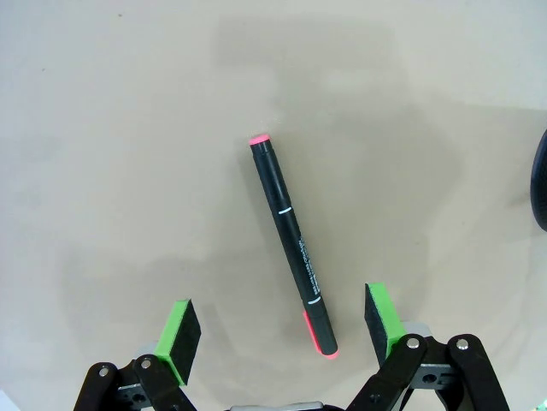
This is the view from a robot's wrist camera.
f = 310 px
Taking depth into account, point (307, 168) and point (286, 367) are 13.3 cm apart.
Taking depth into account, point (23, 227) and point (371, 215) are 21.8 cm apart.
Taking depth into account, point (257, 116) and point (243, 38) are 3.6 cm apart.
The distance from the camera to point (286, 367) is 18.9 cm.
The distance from the camera to point (371, 215) comes out to 14.9 cm.
